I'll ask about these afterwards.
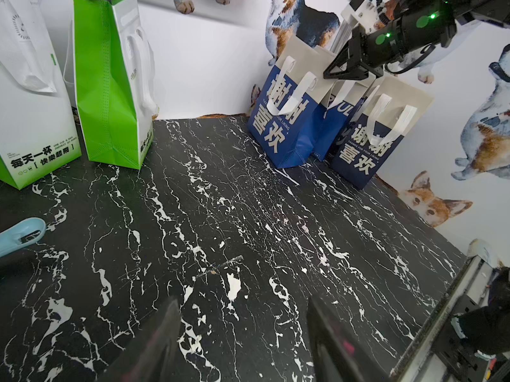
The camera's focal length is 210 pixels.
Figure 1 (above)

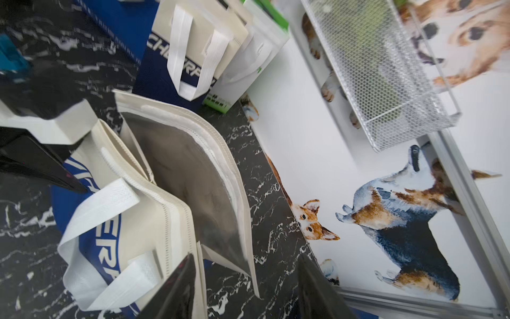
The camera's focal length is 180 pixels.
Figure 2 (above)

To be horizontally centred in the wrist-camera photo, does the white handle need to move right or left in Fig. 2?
right
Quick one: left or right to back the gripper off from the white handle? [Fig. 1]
right
